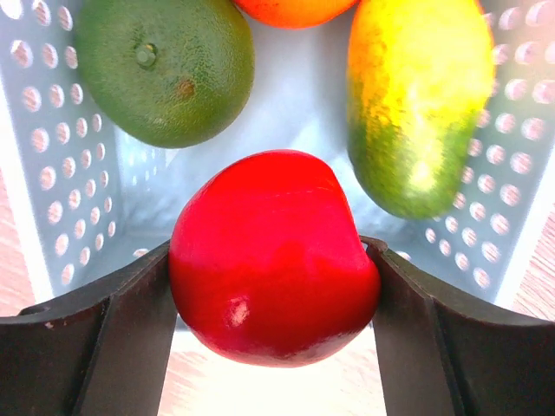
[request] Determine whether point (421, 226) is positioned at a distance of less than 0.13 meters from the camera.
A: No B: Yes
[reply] A: No
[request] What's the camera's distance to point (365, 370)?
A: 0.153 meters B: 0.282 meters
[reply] B: 0.282 meters
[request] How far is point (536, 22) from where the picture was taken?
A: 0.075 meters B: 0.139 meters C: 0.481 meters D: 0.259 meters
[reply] B: 0.139 meters
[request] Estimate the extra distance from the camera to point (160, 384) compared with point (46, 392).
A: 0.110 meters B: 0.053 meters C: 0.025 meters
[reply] B: 0.053 meters
